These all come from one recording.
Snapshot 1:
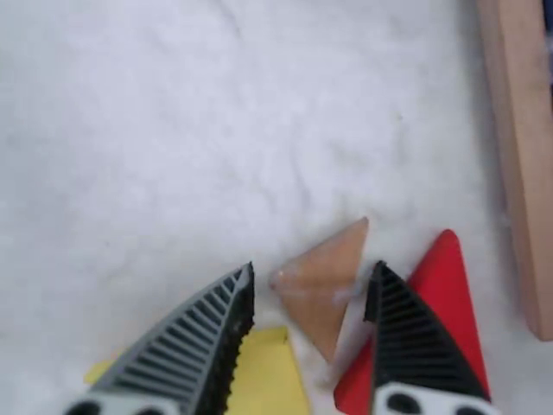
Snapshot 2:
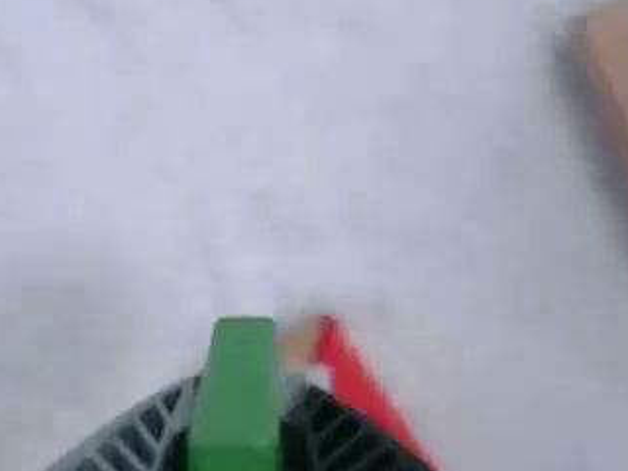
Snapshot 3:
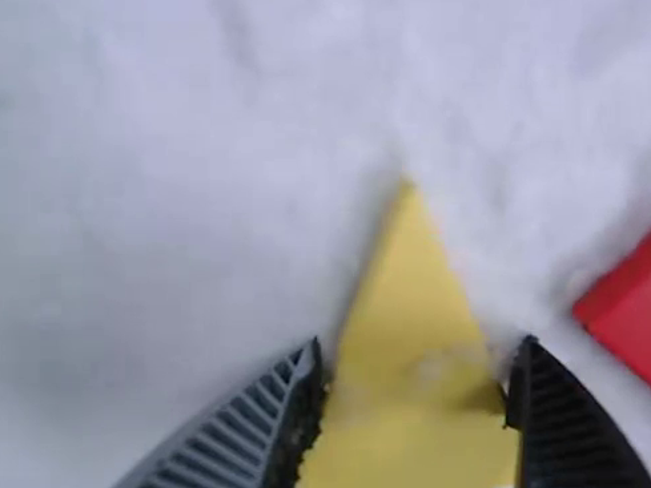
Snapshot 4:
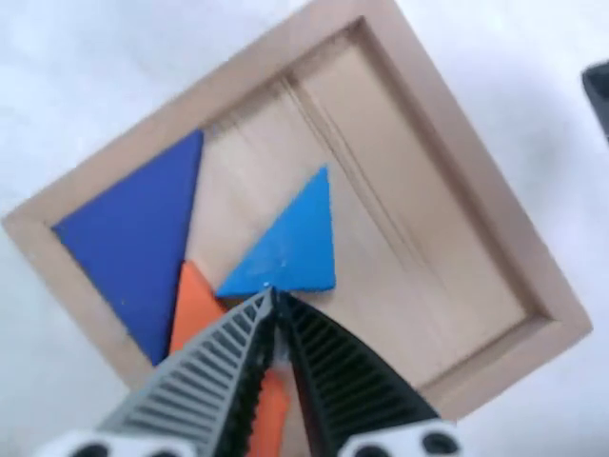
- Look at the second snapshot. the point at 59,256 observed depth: 17.2 centimeters
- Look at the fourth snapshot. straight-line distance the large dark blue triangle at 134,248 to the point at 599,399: 15.5 centimeters
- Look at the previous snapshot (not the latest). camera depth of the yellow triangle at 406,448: 12.4 centimeters
